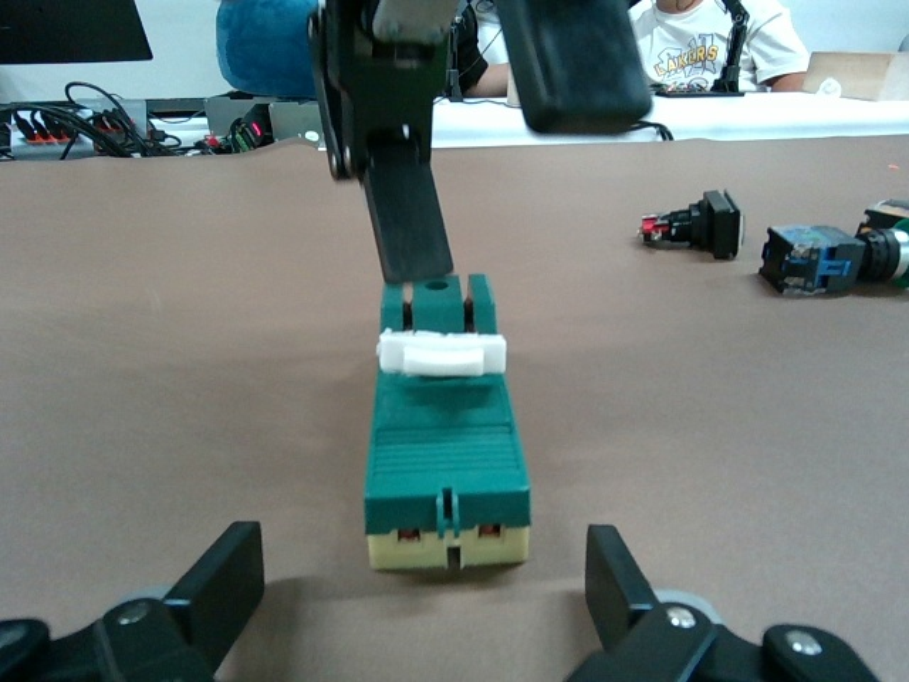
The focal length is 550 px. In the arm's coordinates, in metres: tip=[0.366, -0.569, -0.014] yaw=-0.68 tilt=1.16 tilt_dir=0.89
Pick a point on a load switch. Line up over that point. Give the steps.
Load switch: at (448, 428)
Where the gripper would land: (424, 555)
Error right in the image: about 0.007 m
Error up in the image: about 0.016 m
Image right, in the arm's axes = (cos(yaw), sin(yaw)) = (cos(-0.68), sin(-0.68)) = (0.778, -0.629)
Image up, in the arm's axes = (-sin(yaw), cos(yaw)) = (0.629, 0.778)
Move = error right * image right + error up * image up = 0.007 * (0.778, -0.629) + 0.016 * (0.629, 0.778) = (0.016, 0.008) m
Target = tip + move = (0.366, -0.569) + (0.016, 0.008) = (0.382, -0.561) m
Length of the move = sqrt(0.016^2 + 0.008^2) = 0.018 m
Lined up to begin with (within 0.02 m)? 0.018 < 0.02, so yes
